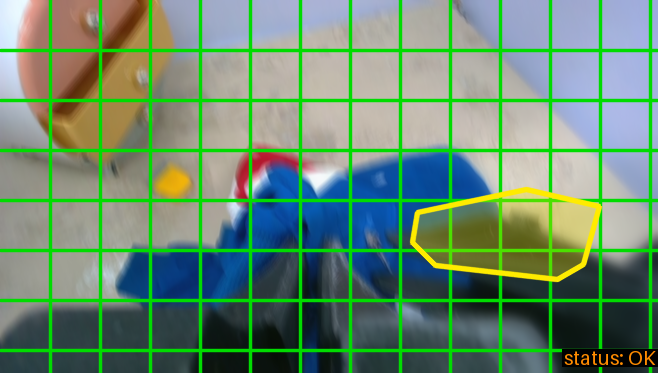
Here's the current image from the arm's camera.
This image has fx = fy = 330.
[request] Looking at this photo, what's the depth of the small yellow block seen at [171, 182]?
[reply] Around 48.3 centimetres.
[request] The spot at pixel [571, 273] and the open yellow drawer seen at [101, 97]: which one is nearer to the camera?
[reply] The spot at pixel [571, 273].
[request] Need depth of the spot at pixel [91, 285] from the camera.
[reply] Around 42.3 centimetres.
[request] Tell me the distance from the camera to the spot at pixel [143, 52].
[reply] Around 42.2 centimetres.
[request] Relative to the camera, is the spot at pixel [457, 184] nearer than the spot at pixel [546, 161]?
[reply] Yes.
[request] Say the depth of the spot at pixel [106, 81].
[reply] Around 36.7 centimetres.
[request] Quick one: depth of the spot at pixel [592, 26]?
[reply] Around 63.7 centimetres.
